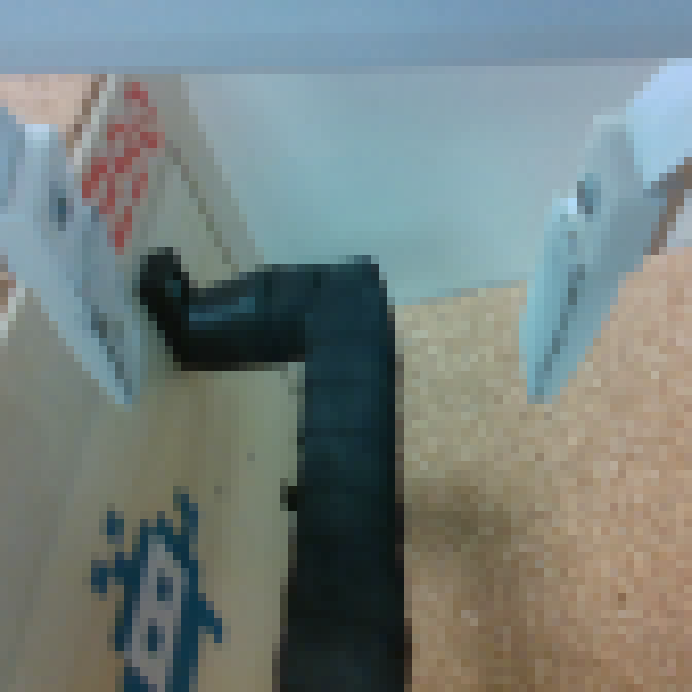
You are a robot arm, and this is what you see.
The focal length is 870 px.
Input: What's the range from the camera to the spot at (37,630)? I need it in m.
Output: Depth: 0.20 m.
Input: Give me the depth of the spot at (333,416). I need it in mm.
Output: That's 243 mm.
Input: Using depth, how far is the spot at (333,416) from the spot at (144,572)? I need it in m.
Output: It's about 0.07 m.
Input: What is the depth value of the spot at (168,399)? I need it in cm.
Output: 29 cm, roughly.
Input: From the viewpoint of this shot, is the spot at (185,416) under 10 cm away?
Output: No.
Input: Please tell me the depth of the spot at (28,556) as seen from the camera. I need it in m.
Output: About 0.20 m from the camera.
